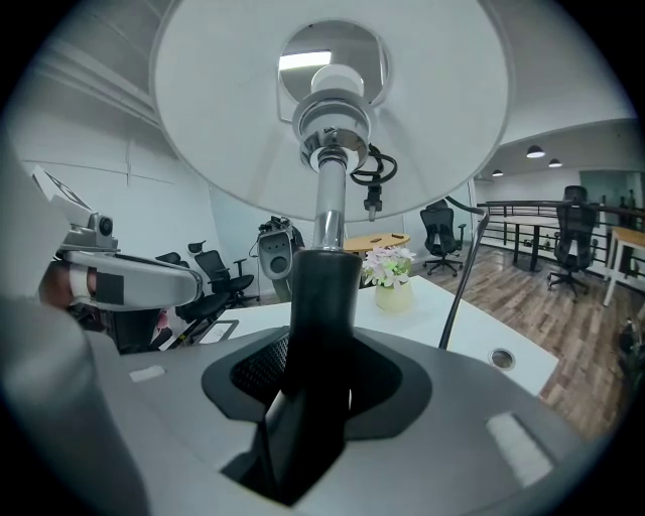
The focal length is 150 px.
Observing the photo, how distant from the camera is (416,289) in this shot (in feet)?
1.654

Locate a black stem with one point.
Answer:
[323,303]

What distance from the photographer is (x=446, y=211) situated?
1620 mm

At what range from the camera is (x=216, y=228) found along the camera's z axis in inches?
89.16

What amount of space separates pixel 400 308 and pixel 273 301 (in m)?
2.043

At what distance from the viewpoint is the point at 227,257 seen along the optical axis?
235.0 centimetres

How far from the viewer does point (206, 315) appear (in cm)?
119.1

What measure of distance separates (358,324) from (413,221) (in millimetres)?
2658

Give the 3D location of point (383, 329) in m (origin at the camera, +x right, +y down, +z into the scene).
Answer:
(0.164, 0.195, 0.363)

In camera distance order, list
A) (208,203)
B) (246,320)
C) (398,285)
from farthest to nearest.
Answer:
(208,203), (246,320), (398,285)

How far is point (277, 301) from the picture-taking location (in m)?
2.121

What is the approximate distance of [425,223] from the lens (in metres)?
1.968

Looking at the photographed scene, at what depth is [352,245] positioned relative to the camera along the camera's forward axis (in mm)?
1693

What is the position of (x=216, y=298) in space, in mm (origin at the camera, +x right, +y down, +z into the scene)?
(-1182, 491, 1477)

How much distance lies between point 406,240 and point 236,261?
2.373m

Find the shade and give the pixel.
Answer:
(203,122)

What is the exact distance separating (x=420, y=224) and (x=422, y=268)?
0.807 metres

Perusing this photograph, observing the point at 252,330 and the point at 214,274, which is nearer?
the point at 252,330

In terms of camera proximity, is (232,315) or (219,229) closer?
(232,315)
